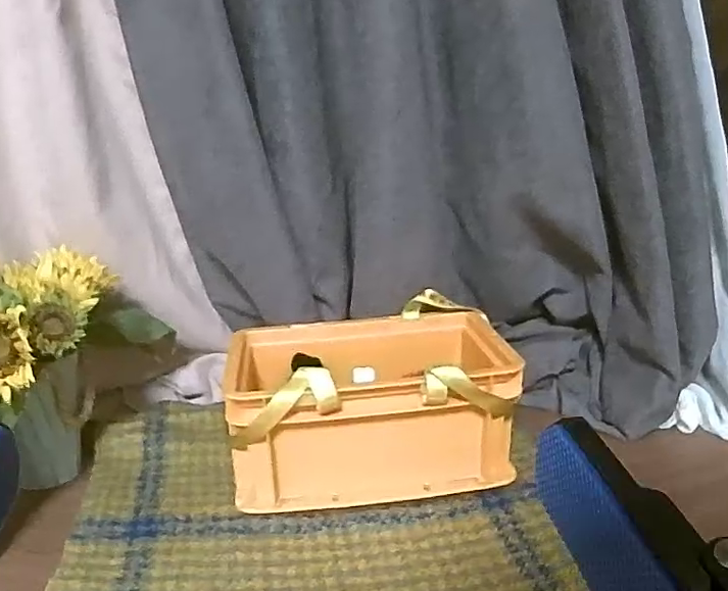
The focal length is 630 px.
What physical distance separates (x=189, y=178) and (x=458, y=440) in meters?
0.431

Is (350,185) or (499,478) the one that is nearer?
(499,478)

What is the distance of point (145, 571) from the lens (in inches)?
20.09

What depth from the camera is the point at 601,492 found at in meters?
0.090

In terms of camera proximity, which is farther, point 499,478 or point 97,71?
point 97,71

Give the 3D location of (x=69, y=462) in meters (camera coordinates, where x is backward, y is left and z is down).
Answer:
(-0.655, 0.333, 0.201)

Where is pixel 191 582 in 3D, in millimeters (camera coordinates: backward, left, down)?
(-501, 144, 257)

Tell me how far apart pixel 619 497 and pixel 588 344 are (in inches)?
29.89

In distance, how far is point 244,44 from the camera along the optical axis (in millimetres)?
679

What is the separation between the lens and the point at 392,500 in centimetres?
61.0

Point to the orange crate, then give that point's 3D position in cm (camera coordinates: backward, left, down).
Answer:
(372, 417), at (-59.0, -0.9, 11.6)

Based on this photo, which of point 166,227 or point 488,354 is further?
point 166,227

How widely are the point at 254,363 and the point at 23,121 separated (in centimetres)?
41.3

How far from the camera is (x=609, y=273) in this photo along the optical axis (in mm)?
722

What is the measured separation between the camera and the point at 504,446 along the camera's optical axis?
631 millimetres

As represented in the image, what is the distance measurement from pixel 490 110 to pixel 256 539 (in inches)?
20.75

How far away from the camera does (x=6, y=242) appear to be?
687 millimetres

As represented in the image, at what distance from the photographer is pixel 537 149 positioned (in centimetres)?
68.4
